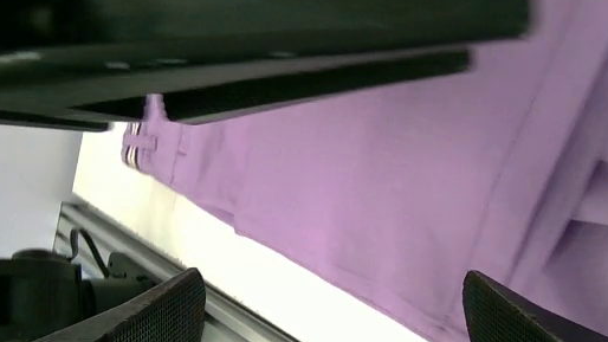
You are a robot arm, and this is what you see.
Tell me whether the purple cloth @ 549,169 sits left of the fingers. nope
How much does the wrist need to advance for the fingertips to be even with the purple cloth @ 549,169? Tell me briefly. 7.4 cm along the approach axis.
